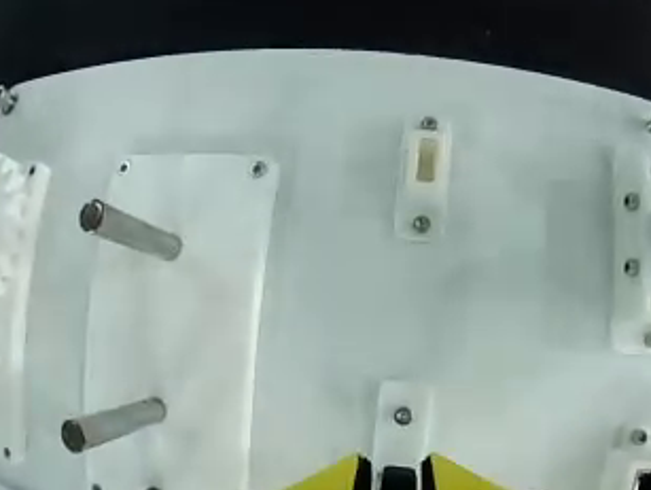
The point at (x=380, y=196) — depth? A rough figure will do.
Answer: Maybe 13 cm.
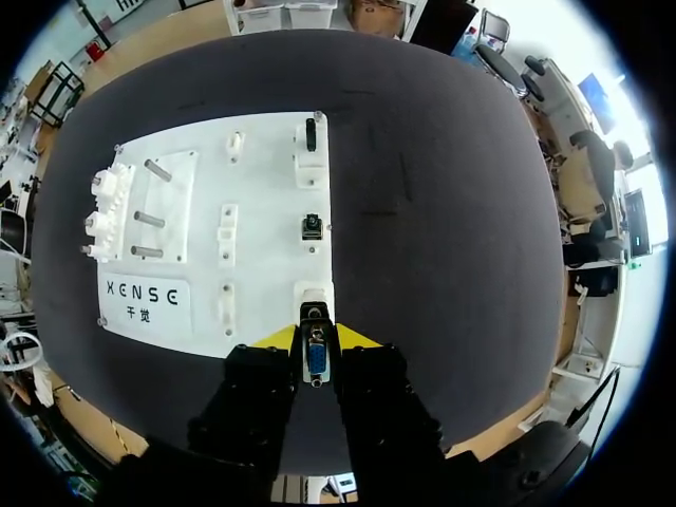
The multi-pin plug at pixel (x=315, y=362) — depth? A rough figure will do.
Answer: Maybe 10 cm.
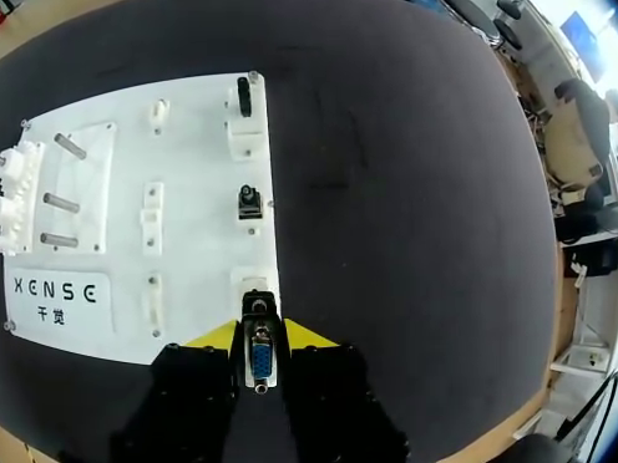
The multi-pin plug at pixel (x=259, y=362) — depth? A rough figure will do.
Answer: Maybe 10 cm.
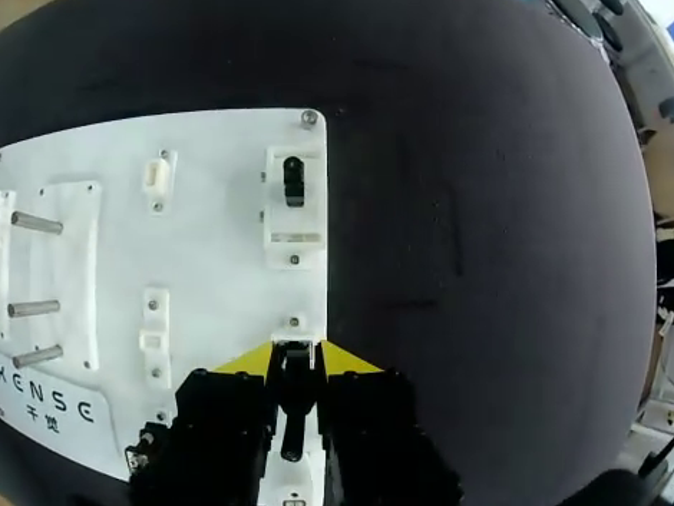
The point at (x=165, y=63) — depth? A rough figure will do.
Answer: Maybe 16 cm.
